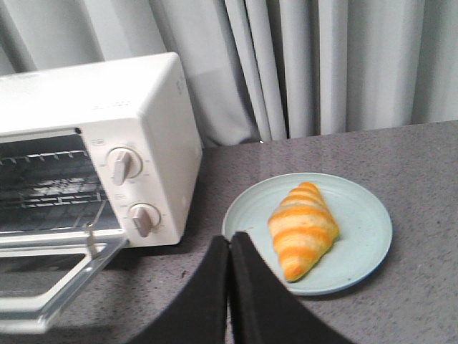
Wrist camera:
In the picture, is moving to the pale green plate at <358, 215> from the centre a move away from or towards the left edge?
Away from
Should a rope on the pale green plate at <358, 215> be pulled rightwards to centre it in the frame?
No
